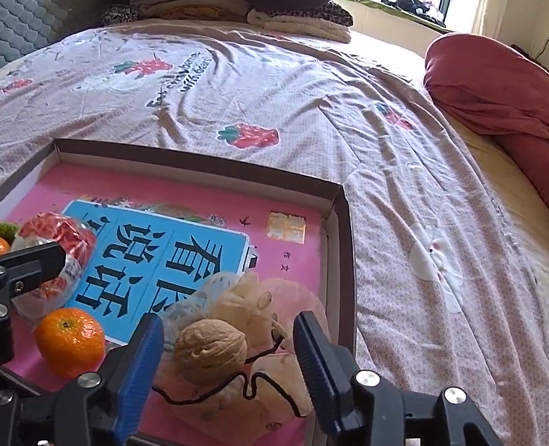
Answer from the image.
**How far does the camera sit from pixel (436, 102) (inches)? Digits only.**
25.1

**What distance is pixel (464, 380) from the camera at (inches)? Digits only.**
6.9

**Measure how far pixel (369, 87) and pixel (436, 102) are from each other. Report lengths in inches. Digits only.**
9.8

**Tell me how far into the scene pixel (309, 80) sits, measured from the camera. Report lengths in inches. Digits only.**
20.4

